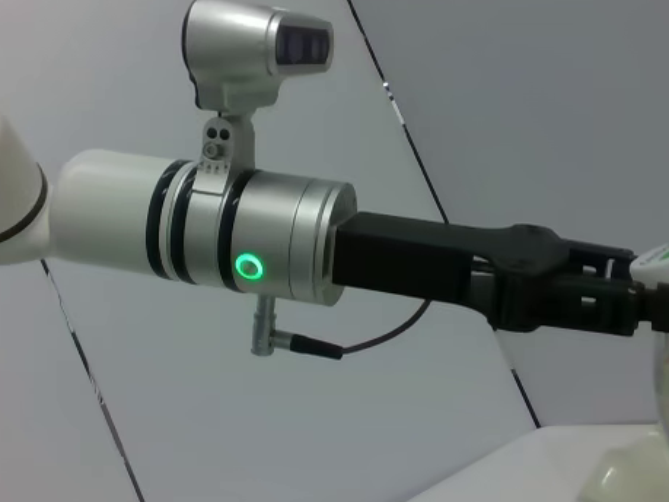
1. Next: depth of the spot at pixel (436, 492) minus depth of the spot at pixel (652, 210). (Unit: inches) Just the number.
6.0
2. Next: depth of the spot at pixel (456, 431) minus depth of the spot at pixel (335, 256). (Unit: inches) Just the number.
20.5
3. Depth estimate for the spot at pixel (171, 410), please. (Unit: inches) Just the number.
33.1
4. Give me the depth of the spot at pixel (61, 492). (Unit: inches) Just the number.
31.6
5. What's the distance to the spot at pixel (108, 442) from the camera position in inches? Just the number.
32.3
